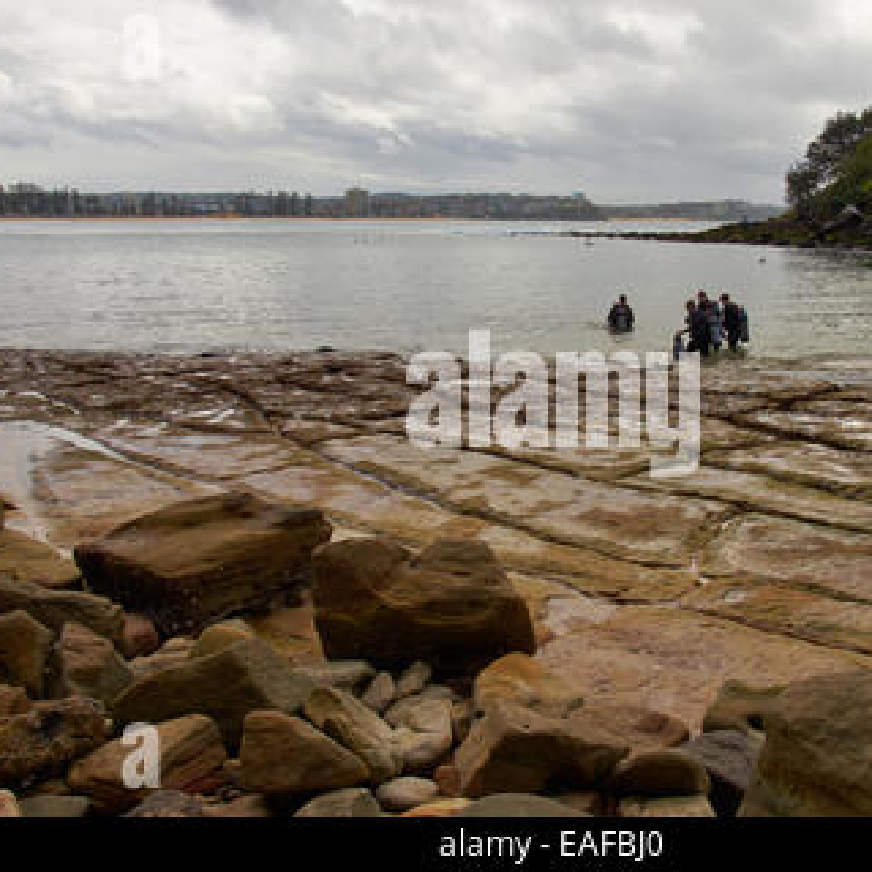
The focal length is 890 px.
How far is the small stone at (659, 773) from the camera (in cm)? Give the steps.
Opposite edges: (609, 783), (709, 777)
True size: about 32.2 cm
Size in the image = sqrt((709 - 609)^2 + (783 - 777)^2) = 100 px
Depth = focal length * true size / size in the image = 890 * 32.2 / 100 = 286.6 cm
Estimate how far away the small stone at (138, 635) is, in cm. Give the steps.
Opposite edges: (134, 612), (134, 657)
True size: about 23.6 cm
Size in the image = 657 - 612 = 45 px
Depth = focal length * true size / size in the image = 890 * 23.6 / 45 = 466.8 cm
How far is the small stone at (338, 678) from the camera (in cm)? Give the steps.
Opposite edges: (300, 669), (376, 669)
True size: about 34.8 cm
Size in the image = 376 - 300 = 76 px
Depth = focal length * true size / size in the image = 890 * 34.8 / 76 = 407.5 cm
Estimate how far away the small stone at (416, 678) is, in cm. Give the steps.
Opposite edges: (395, 697), (429, 665)
True size: about 21.6 cm
Size in the image = sqrt((429 - 395)^2 + (697 - 665)^2) = 47 px
Depth = focal length * true size / size in the image = 890 * 21.6 / 47 = 409.0 cm
